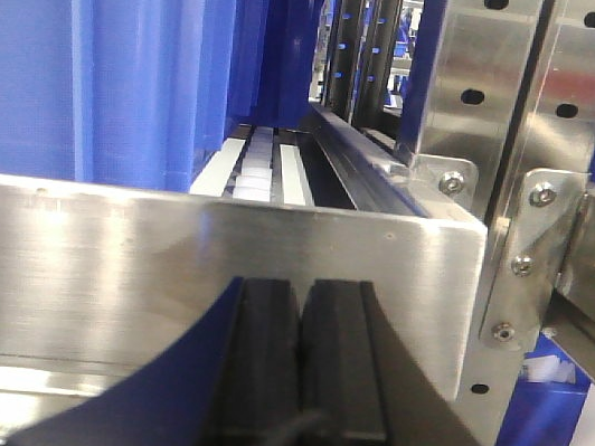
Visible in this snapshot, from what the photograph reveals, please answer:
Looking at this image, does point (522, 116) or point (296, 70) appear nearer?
point (522, 116)

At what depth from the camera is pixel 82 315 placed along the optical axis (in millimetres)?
175

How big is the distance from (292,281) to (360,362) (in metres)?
0.047

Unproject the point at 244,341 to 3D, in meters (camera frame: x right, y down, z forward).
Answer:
(-0.009, 0.020, 0.092)

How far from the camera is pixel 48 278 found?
17.4cm

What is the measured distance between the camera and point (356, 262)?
13.1cm

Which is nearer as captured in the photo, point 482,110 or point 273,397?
point 273,397

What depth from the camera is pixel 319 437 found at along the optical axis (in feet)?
0.232

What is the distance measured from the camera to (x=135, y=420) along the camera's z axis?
0.063 meters

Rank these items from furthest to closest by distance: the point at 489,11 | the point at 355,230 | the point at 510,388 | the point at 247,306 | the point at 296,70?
the point at 296,70 > the point at 510,388 > the point at 489,11 > the point at 355,230 > the point at 247,306

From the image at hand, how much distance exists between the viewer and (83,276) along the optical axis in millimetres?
170

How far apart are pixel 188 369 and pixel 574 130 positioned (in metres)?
0.287

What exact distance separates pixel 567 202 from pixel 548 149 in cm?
3.6

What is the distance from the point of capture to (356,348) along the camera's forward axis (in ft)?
0.290

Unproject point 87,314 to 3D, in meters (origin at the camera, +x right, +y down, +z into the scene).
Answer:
(-0.065, 0.029, 0.174)

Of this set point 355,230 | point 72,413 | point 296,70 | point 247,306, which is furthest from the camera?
point 296,70

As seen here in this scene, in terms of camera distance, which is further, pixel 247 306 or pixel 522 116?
pixel 522 116

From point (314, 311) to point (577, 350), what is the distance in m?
0.282

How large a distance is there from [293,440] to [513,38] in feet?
0.860

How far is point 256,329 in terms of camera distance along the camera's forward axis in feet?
0.317

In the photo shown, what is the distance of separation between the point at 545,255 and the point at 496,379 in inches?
3.56

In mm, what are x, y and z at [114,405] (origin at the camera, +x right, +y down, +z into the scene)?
(-22, 22, 66)

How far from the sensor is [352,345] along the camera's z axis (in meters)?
0.089
